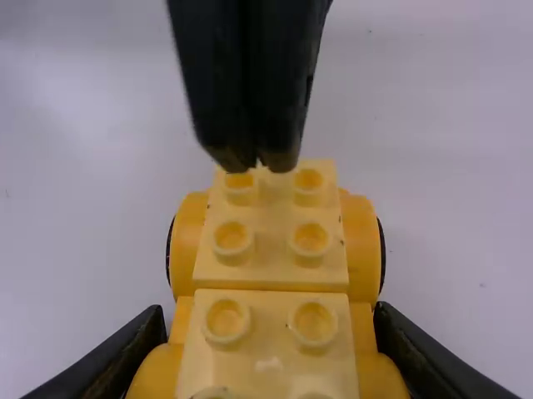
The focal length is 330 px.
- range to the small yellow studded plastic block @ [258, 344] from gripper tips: 4.0 cm.
